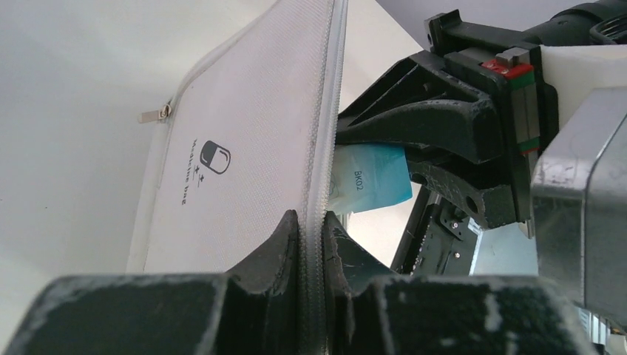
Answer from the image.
The spot at 494,89 has a depth from the camera of 4.0 inches.
The depth at the spot at 397,65 is 7.2 inches.
In this image, the depth of the spot at 35,52 is roughly 13.9 inches.
Of the spot at 134,77 and the spot at 78,187, the lower depth value goes to the spot at 78,187.
The spot at 80,132 is at a depth of 13.9 inches.
